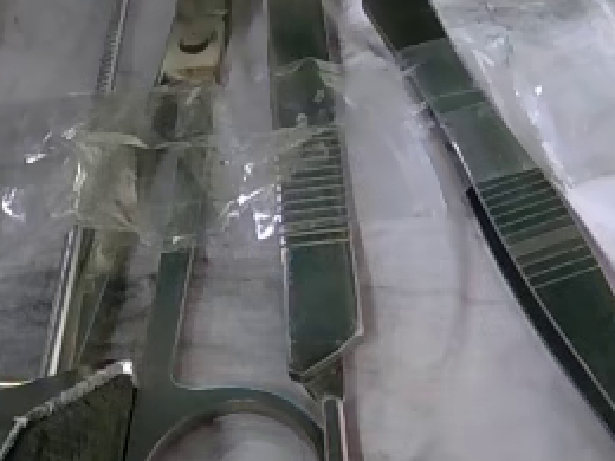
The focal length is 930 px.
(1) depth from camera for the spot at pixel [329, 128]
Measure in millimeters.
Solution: approx. 125 mm
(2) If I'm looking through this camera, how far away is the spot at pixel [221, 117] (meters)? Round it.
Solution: approx. 0.13 m
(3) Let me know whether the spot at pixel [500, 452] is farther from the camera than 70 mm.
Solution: yes
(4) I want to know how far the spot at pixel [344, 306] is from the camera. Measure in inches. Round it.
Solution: approx. 4 in
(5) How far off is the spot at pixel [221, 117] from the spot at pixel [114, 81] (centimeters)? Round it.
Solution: approx. 2 cm
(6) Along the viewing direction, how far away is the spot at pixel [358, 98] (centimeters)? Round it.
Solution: approx. 13 cm
